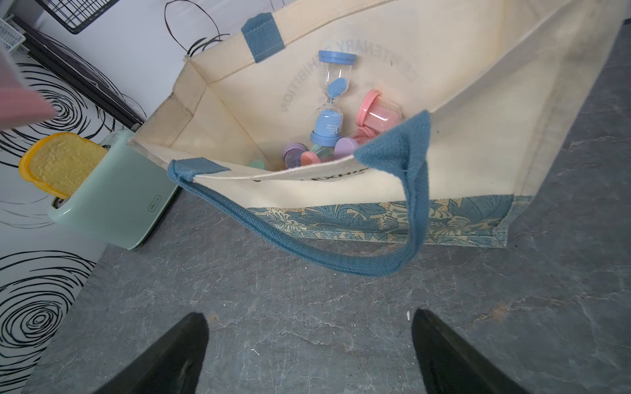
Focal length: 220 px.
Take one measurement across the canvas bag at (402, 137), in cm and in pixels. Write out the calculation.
True size ≈ 32.7 cm
Edge pixels: (134, 137), (564, 137)
Apparent size = 564 − 134 = 430 px
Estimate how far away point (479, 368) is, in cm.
6.3
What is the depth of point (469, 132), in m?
0.147
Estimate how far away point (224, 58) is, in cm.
26.1
